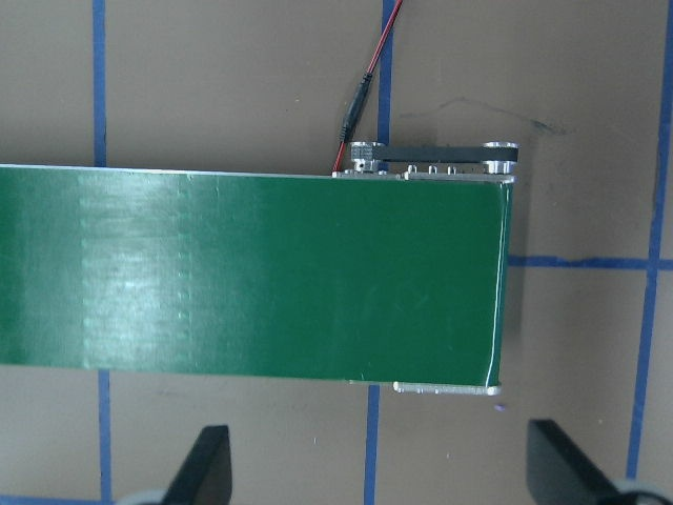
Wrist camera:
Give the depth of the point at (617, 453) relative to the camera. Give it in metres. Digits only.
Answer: 0.440
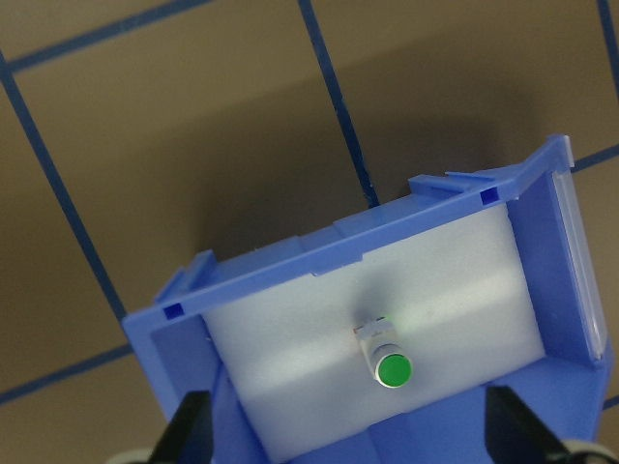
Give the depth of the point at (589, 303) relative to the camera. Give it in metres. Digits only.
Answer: 0.345
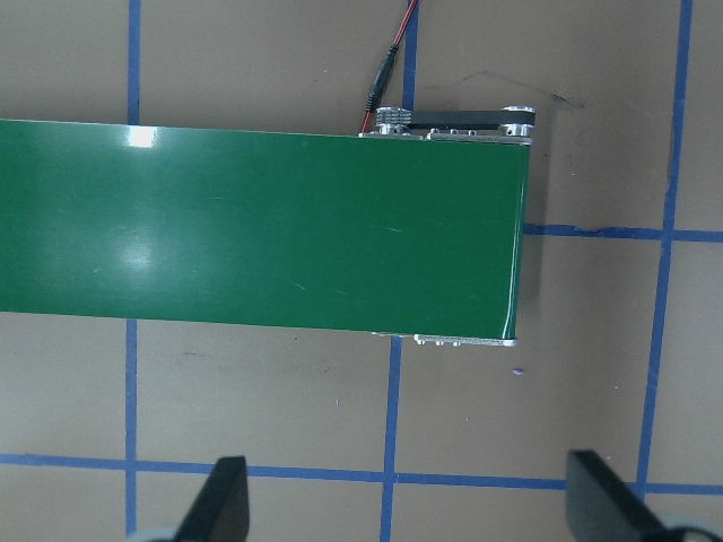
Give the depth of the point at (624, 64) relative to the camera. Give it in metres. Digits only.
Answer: 0.454
